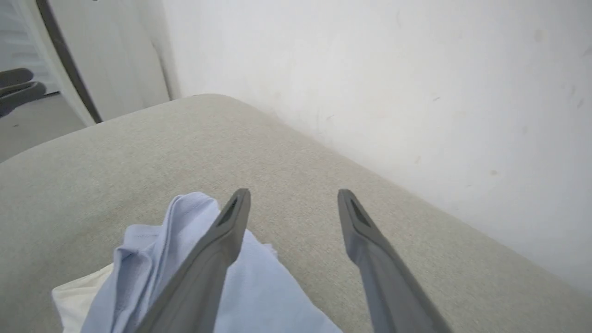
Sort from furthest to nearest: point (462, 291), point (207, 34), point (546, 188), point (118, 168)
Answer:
point (207, 34) → point (546, 188) → point (118, 168) → point (462, 291)

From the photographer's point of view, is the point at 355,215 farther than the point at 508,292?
No

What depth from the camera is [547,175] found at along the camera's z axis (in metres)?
0.357

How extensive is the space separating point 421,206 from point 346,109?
11.26 inches

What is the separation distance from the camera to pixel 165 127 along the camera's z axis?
38.7 centimetres

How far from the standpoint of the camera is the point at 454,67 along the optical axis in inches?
14.49

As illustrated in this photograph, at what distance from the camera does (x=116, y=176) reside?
0.295 meters

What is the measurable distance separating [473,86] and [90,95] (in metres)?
1.145

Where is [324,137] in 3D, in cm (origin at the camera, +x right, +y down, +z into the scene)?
(8.3, -7.9, 63.2)

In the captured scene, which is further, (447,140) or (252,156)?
(447,140)

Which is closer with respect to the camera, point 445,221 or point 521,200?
point 445,221

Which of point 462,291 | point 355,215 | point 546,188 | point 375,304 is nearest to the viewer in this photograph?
point 375,304

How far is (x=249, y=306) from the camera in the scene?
20.1 cm

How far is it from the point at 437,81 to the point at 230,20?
56.2cm

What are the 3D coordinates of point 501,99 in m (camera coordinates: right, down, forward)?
(0.330, -0.106, 0.349)

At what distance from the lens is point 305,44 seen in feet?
1.718

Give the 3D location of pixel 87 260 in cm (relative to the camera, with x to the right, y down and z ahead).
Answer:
(-21.0, 9.6, 22.2)

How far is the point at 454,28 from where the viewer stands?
342 millimetres

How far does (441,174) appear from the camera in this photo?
0.473m

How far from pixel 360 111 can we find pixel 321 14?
8.64 inches

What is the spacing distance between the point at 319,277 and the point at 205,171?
20.7 cm

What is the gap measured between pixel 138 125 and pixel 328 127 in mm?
422

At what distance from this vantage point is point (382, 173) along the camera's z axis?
567 mm
